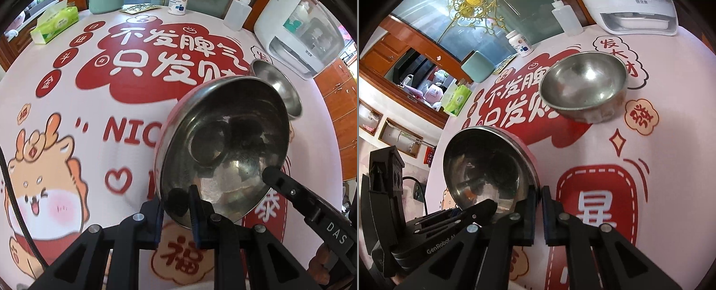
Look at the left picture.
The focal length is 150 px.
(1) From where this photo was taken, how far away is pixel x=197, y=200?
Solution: Pixel x=197, y=200 sits about 92 millimetres away.
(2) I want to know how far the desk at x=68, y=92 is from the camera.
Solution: About 160 millimetres from the camera.
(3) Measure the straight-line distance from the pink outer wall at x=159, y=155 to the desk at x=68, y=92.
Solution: Just about 191 millimetres.
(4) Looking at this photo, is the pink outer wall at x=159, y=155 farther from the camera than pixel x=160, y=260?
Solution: no
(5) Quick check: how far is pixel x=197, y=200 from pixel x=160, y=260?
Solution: Approximately 96 millimetres.
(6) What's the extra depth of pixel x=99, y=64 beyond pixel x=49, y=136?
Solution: It's 49 millimetres deeper.
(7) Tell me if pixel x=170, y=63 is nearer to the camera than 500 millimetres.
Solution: yes
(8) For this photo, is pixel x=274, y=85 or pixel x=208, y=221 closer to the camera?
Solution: Pixel x=208, y=221 sits closer.
